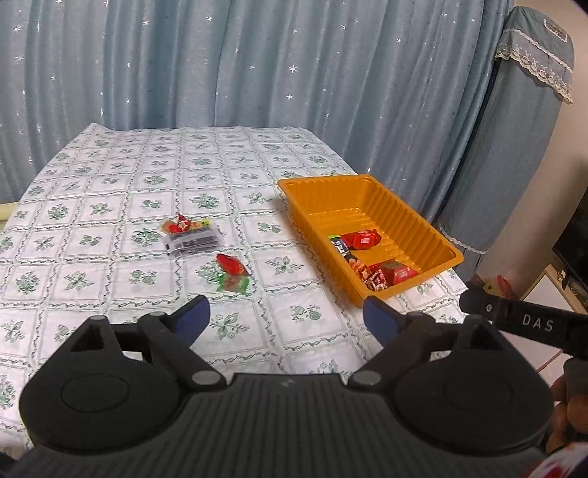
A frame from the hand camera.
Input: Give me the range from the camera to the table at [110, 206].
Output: 17.2 in.
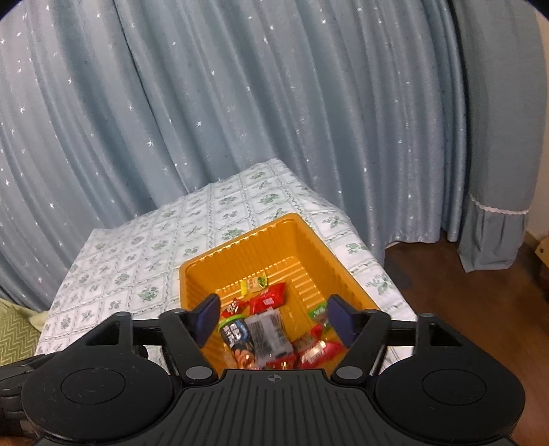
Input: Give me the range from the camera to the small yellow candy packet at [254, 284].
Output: 16.0 in.
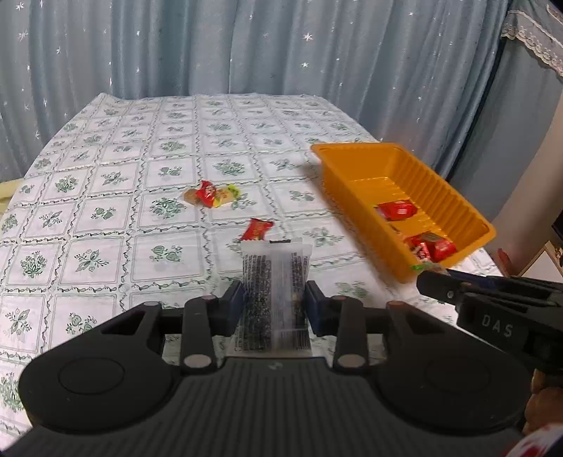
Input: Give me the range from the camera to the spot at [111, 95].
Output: 25.5 in.
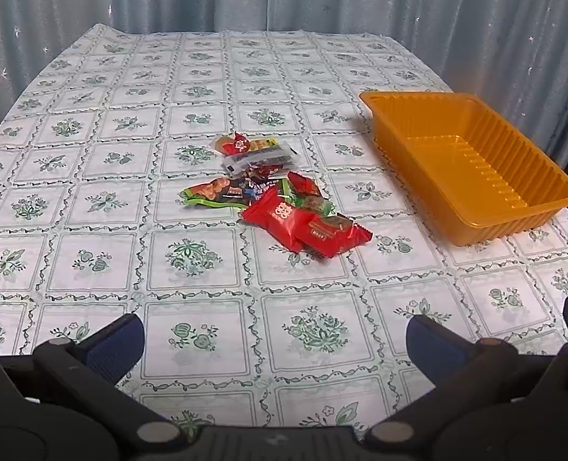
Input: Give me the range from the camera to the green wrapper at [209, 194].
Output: 16.7 in.
